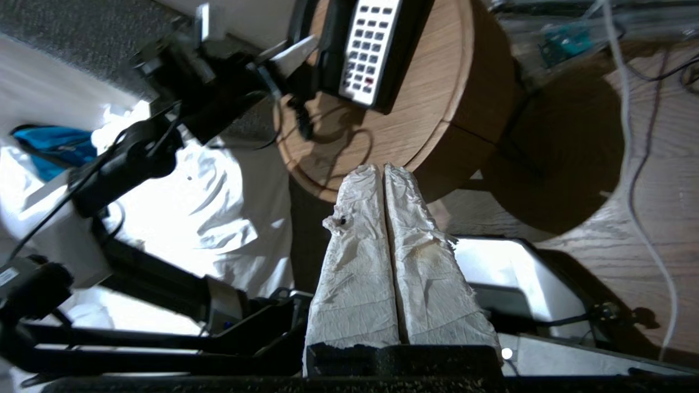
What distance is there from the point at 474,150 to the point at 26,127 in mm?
1474

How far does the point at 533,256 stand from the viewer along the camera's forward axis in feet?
2.262

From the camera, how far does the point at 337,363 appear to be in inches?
2.72

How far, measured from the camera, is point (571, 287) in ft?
2.137

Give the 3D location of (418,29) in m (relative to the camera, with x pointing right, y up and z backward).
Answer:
(0.092, 0.223, -0.470)

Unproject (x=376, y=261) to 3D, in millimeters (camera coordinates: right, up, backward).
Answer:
(7, -16, -87)

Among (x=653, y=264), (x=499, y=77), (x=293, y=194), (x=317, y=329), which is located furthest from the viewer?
(x=293, y=194)

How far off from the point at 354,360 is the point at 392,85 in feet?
1.517

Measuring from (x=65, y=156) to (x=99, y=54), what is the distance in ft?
2.456

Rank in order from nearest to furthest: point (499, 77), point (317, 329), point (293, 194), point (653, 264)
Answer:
point (317, 329) → point (499, 77) → point (653, 264) → point (293, 194)

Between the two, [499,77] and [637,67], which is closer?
[499,77]

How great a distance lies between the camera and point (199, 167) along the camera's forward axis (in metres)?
0.892

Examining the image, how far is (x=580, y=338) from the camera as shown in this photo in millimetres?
630

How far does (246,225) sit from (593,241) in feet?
2.797

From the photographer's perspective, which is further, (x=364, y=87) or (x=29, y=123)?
(x=29, y=123)

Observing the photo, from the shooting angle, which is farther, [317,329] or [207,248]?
[207,248]

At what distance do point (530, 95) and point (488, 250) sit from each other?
500 millimetres

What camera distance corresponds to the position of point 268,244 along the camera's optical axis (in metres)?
0.997

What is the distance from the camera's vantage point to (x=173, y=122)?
1.379 ft

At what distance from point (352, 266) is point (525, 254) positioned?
0.711m

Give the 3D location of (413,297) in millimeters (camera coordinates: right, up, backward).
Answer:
(14, -23, -79)

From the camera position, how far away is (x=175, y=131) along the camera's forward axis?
0.422 m

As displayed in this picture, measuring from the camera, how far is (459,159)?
0.510 meters
